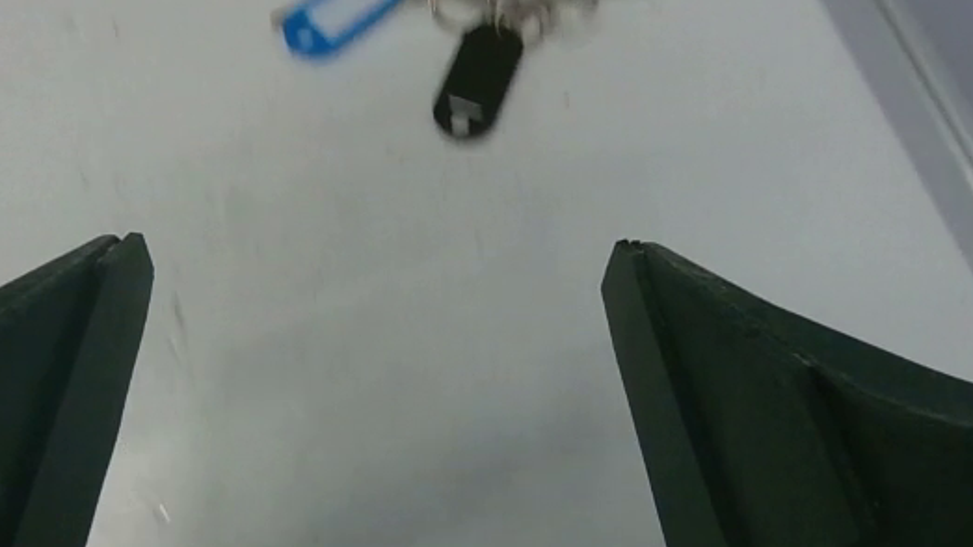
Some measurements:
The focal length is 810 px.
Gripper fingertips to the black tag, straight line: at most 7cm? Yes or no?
no
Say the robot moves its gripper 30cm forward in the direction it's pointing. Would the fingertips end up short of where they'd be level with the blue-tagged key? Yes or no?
no
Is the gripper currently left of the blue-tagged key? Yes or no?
no
